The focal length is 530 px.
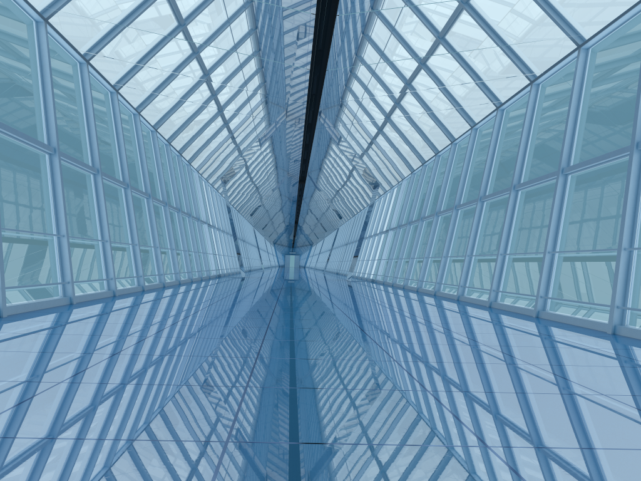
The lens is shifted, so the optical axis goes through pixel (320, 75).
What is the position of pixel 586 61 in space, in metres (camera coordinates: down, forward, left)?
(-0.24, 9.38, -4.71)

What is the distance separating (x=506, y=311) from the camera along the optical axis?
8890 mm

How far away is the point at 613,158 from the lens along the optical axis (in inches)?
291

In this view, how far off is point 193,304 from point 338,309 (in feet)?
7.52

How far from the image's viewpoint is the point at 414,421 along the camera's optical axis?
2.37m

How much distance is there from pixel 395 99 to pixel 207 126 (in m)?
5.85

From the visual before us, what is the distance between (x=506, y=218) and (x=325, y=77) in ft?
15.7

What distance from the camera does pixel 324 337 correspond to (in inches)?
198

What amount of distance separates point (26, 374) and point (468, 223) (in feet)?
90.2

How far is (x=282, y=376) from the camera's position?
3234 mm

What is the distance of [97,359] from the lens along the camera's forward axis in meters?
3.58

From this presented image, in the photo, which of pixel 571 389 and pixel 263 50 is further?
pixel 263 50

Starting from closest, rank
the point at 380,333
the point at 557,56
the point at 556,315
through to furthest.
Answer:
the point at 380,333
the point at 556,315
the point at 557,56

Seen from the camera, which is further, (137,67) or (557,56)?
(137,67)

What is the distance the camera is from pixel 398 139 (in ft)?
49.4

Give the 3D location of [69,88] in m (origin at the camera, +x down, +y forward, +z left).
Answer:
(0.87, 34.35, 16.29)

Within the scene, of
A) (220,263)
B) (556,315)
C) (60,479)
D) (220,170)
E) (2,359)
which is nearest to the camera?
(60,479)

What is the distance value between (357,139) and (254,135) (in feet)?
9.01

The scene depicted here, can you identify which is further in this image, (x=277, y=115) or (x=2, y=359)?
(x=277, y=115)

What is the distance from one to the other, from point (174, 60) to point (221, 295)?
492 cm

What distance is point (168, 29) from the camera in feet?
26.9

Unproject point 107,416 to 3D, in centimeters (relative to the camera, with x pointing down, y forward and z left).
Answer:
(148, 230, 92)

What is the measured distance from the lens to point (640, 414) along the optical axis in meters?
2.60
